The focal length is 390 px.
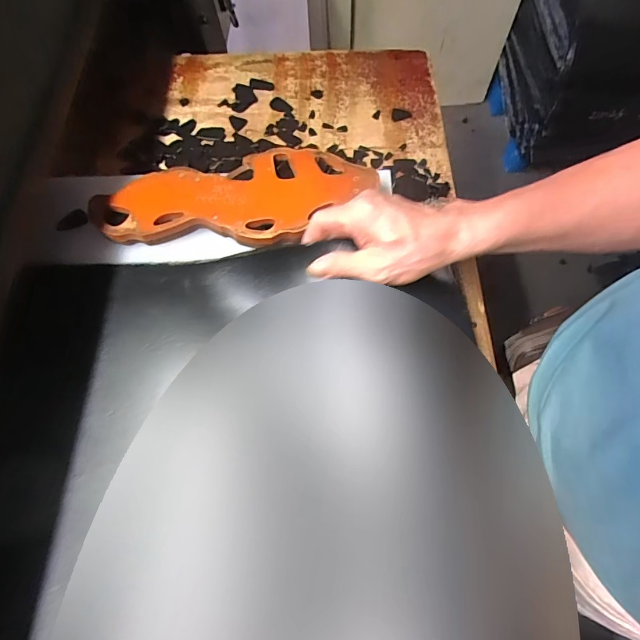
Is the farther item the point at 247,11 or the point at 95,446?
the point at 247,11

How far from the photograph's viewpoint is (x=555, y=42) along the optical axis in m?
1.142

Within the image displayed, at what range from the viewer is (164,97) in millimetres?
546

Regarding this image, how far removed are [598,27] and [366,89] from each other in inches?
39.47

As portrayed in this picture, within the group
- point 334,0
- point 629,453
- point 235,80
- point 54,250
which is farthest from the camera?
point 334,0

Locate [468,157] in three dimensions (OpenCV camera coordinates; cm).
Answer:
(62.9, -68.6, 163.7)

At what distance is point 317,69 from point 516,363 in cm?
48.5

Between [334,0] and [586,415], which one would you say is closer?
[586,415]

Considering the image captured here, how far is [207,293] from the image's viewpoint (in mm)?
398

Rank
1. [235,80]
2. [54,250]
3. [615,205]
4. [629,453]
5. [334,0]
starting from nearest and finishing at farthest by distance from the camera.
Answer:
1. [629,453]
2. [615,205]
3. [54,250]
4. [235,80]
5. [334,0]

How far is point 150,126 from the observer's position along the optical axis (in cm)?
52.5

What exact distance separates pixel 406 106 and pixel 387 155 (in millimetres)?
92

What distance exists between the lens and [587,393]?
11.11 inches

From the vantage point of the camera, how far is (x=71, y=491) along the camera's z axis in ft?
1.066

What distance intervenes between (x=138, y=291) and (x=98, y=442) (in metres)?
0.150

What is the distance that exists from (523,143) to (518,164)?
149 millimetres

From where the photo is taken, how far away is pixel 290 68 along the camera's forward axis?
0.560m

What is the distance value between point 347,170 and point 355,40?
4.753 feet

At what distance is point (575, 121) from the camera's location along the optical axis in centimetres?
122.9

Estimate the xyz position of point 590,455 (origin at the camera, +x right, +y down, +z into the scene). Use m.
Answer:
(0.190, 0.095, 0.271)

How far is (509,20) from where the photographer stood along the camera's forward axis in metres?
1.417

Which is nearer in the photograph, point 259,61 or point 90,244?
point 90,244

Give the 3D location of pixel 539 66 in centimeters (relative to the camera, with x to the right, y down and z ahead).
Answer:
(65.9, -76.1, 116.1)
